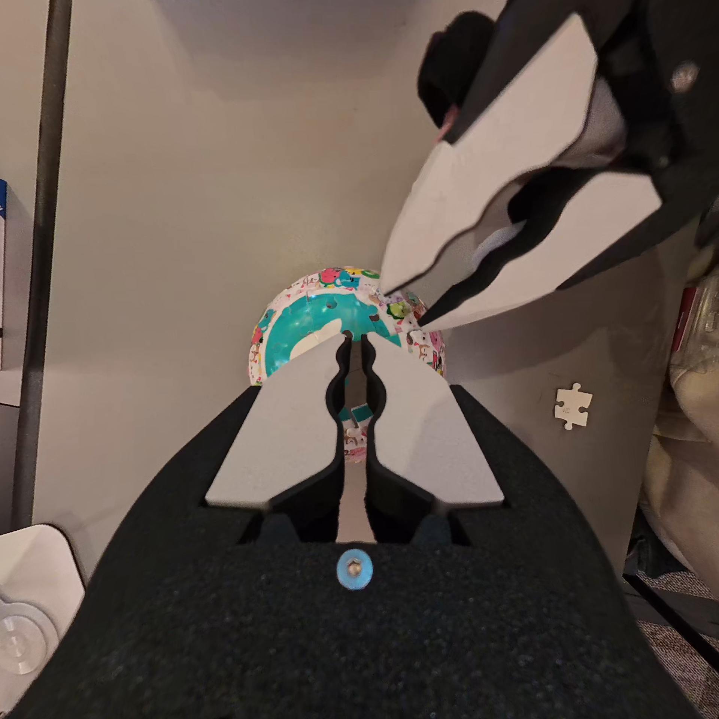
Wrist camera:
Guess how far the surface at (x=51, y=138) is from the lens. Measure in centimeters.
29.4
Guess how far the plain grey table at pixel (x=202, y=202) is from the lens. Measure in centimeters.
28.3
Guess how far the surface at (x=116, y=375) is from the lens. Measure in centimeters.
30.1
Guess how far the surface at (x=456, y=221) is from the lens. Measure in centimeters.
10.6
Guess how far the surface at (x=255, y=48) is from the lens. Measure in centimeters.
27.1
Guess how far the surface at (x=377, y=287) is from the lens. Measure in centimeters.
16.7
